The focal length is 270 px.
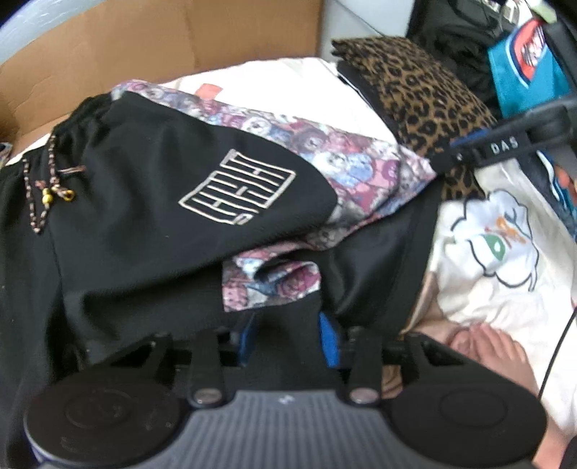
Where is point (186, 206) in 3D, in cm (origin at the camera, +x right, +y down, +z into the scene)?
(-8.6, -3.7, 20.6)

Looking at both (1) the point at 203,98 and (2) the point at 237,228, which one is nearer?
(2) the point at 237,228

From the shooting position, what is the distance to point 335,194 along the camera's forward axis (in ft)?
0.675

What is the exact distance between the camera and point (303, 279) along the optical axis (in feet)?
0.579

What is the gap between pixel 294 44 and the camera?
35.1 centimetres

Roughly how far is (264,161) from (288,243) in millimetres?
97

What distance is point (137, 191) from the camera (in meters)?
0.210

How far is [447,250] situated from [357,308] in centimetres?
9.9

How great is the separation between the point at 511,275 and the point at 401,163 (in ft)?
0.525

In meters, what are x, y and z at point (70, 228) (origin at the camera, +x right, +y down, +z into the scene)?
(-0.207, -0.021, 0.184)

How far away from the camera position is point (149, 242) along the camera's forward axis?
0.612 feet

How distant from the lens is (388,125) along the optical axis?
0.893 ft

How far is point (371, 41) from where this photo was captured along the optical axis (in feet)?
1.009

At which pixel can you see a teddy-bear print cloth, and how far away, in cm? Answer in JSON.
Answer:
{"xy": [345, 170], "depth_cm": 23.2}

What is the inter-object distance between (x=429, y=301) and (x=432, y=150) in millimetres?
170

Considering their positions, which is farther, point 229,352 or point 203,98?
point 203,98

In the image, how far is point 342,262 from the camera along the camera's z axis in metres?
0.185

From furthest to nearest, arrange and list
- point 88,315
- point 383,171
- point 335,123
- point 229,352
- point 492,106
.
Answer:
point 492,106 → point 335,123 → point 383,171 → point 88,315 → point 229,352
